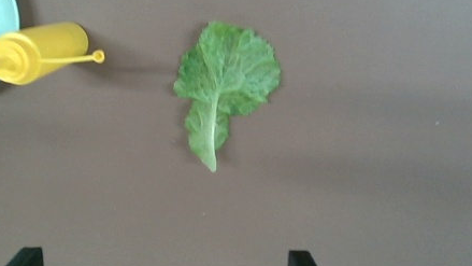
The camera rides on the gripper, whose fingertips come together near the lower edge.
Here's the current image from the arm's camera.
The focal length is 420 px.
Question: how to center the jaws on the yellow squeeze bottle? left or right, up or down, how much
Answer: Left 138 millimeters, then up 82 millimeters.

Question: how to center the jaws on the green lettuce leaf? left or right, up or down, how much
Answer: Right 52 millimeters, then up 61 millimeters.

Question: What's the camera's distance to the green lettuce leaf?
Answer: Approx. 489 millimeters.

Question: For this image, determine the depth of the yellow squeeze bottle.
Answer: Approx. 362 millimeters.

